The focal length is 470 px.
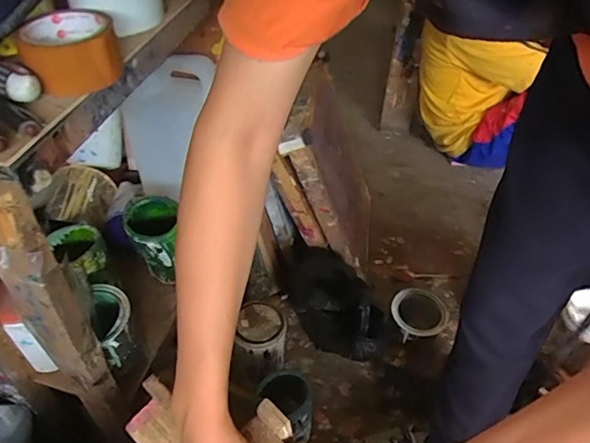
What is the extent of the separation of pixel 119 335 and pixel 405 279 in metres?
0.765

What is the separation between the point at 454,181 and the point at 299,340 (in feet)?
2.503

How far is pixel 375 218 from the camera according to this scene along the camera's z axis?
4.382ft

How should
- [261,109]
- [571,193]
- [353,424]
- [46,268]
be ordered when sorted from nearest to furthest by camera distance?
[261,109], [46,268], [571,193], [353,424]

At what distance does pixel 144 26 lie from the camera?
0.572 metres

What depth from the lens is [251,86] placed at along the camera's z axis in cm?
30.1

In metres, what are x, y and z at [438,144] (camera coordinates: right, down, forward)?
(0.441, -0.236, 1.486)

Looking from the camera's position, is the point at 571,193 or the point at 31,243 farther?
the point at 571,193

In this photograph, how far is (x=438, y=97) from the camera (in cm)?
140.4

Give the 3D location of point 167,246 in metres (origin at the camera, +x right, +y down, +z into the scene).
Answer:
(-0.205, 0.040, 0.743)

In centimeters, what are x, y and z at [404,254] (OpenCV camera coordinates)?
(28.6, 8.9, 124.8)

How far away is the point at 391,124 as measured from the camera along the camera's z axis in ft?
5.381

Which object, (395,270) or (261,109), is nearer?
(261,109)

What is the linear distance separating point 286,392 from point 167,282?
28.7cm

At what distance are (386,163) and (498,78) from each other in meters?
0.396

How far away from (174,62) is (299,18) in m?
0.576

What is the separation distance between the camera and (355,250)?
1.114 m

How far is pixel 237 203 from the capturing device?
32.9 cm

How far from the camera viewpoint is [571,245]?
0.536 metres

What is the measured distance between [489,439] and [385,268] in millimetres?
911

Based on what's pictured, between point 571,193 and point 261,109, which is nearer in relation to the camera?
point 261,109

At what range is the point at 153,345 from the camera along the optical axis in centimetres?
74.0

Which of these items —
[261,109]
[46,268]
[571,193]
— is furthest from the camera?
[571,193]
